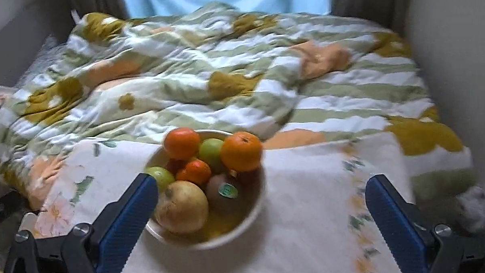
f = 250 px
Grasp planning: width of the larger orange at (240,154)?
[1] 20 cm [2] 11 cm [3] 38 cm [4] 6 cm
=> 4
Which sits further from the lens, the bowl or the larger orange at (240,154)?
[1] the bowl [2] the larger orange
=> 1
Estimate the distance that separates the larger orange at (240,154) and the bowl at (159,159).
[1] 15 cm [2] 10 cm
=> 1
